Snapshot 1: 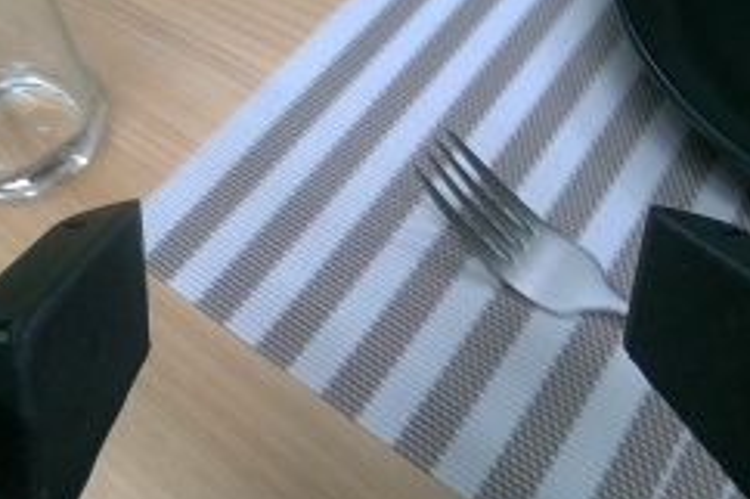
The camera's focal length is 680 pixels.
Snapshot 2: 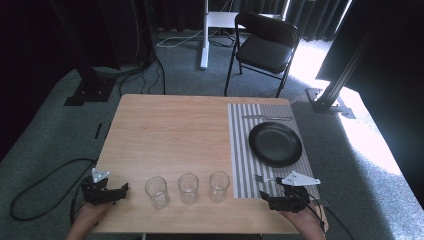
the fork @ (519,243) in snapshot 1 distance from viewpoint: 19.4 cm
